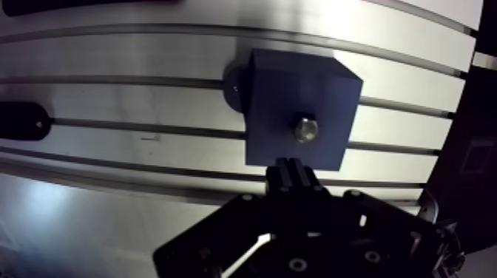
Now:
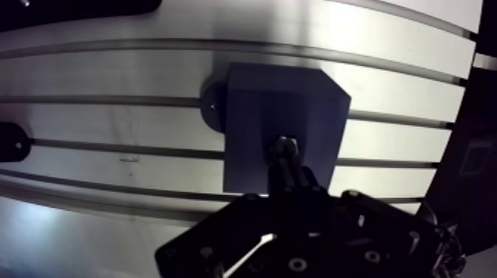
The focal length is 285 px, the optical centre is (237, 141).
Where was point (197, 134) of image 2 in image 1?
[218, 114]
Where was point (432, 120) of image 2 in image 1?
[434, 110]
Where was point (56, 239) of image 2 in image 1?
[70, 219]
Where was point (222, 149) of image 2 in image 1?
[243, 130]
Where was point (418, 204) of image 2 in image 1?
[421, 190]
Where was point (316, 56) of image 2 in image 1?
[330, 45]
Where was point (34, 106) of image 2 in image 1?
[57, 87]
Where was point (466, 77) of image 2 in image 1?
[466, 70]
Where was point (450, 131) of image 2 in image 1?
[451, 120]
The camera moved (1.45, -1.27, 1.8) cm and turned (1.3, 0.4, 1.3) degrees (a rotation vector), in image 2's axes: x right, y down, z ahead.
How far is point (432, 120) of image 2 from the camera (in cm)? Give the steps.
Same point in image 1: (434, 110)
Lens distortion: too large to triangulate
Depth by eye ≈ 24.8 cm
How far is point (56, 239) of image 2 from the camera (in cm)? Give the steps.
Same point in image 1: (70, 219)
Lens distortion: too large to triangulate
Depth by eye ≈ 31.0 cm
